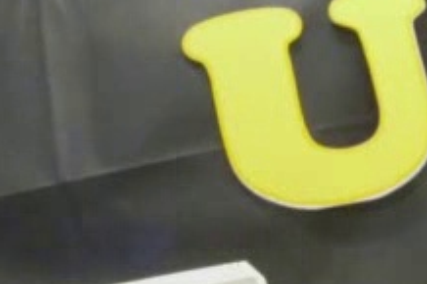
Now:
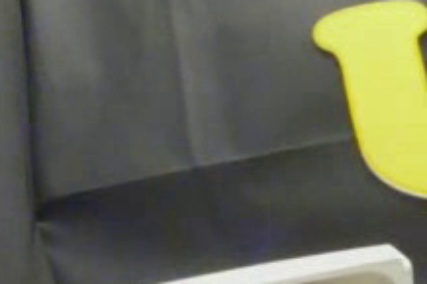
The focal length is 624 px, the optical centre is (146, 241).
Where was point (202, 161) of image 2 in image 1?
[69, 176]
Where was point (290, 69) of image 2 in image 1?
[159, 80]
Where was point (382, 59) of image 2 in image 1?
[252, 68]
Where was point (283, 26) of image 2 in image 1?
[152, 36]
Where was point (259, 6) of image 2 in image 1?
[130, 16]
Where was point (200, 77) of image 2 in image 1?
[67, 89]
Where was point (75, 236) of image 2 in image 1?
out of view
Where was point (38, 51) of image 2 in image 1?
out of view
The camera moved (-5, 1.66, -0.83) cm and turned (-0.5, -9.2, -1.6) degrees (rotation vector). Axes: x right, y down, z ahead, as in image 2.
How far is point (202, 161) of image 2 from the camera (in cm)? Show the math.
Same point in image 1: (69, 176)
Lens distortion: too large to triangulate
Estimated depth ≈ 98.5 cm
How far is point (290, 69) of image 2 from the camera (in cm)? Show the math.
Same point in image 1: (159, 80)
Lens distortion: too large to triangulate
Estimated depth ≈ 91.7 cm
